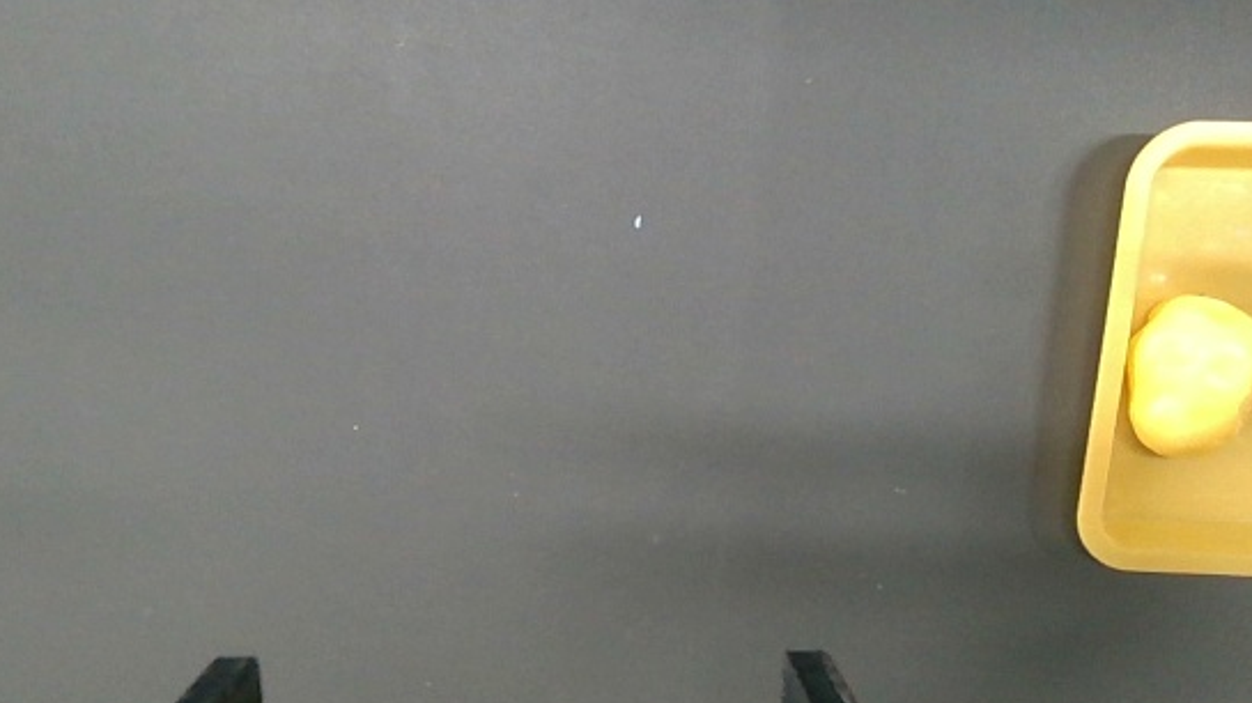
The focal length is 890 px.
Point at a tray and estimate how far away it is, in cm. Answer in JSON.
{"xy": [1119, 506], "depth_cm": 55.3}
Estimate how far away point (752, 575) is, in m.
0.576
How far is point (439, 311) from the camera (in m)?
0.549
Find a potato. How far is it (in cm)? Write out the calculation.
Position in the image: (1195, 377)
Edges: (1185, 453), (1200, 298)
Span in pixels = √((1200 − 1185)² + (453 − 298)²) = 156 px
Real span ≈ 8.7 cm
Distance = focal length × real span ÷ span in pixels = 890 × 8.7 ÷ 156 = 49.6 cm
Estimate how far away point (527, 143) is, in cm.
52.7
